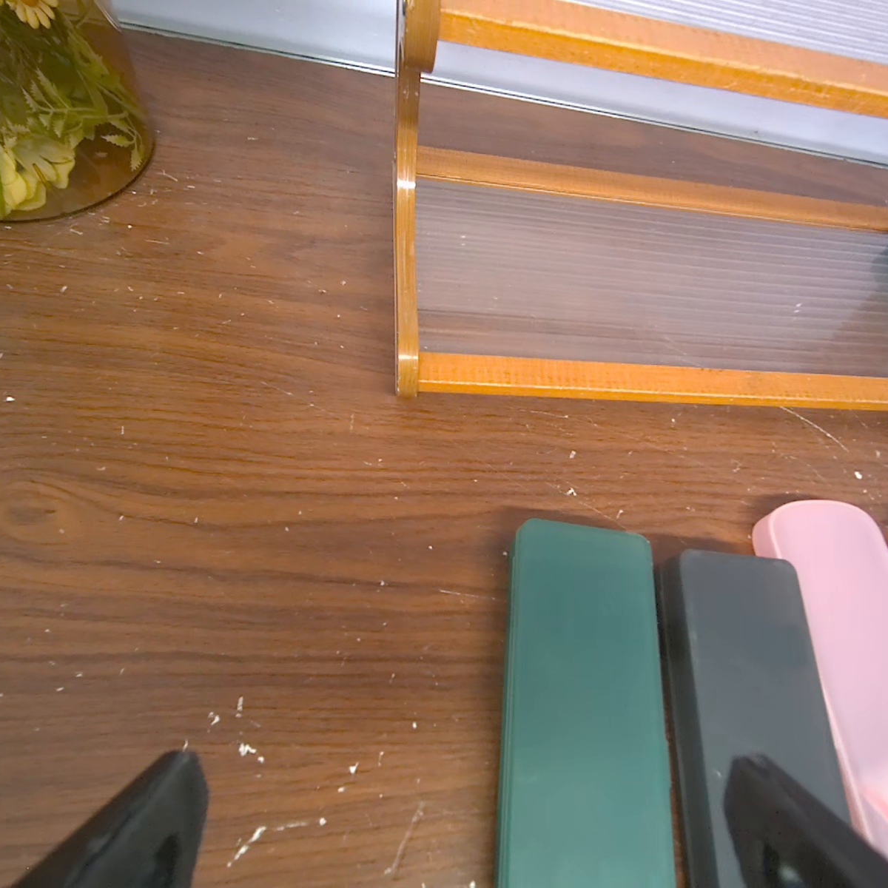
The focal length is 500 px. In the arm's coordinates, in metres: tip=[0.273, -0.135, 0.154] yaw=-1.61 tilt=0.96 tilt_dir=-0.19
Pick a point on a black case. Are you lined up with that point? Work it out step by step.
Black case: pixel (743, 679)
Where the gripper would land if it went straight down: (411, 759)
Error right in the image ≈ 0.151 m
Error up in the image ≈ 0.032 m
Image right, in the arm's axes = (cos(yaw), sin(yaw)) = (cos(-1.61), sin(-1.61)) = (-0.039, -0.999)
Image up, in the arm's axes = (-sin(yaw), cos(yaw)) = (0.999, -0.039)
Move = error right × image right + error up × image up = 0.151 × (-0.039, -0.999) + 0.032 × (0.999, -0.039) = (0.026, -0.152) m
Target = tip + move = (0.273, -0.135) + (0.026, -0.152) = (0.299, -0.287) m
Length of the move = √(0.026² + (-0.152)²) = 0.154 m
Lined up (within 0.02 m)? 0.154 ≥ 0.02, so no
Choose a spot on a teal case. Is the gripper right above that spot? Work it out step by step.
Teal case: pixel (585, 772)
Where the gripper would land if it went straight down: (411, 759)
Error right in the image ≈ 0.069 m
Error up in the image ≈ -0.004 m
Image right, in the arm's axes = (cos(yaw), sin(yaw)) = (cos(-1.61), sin(-1.61)) = (-0.039, -0.999)
Image up, in the arm's axes = (-sin(yaw), cos(yaw)) = (0.999, -0.039)
Move = error right × image right + error up × image up = 0.069 × (-0.039, -0.999) + (-0.004) × (0.999, -0.039) = (-0.007, -0.069) m
Target = tip + move = (0.273, -0.135) + (-0.007, -0.069) = (0.266, -0.204) m
Length of the move = √((-0.007)² + (-0.069)²) = 0.069 m
Lined up (within 0.02 m)? 0.069 ≥ 0.02, so no
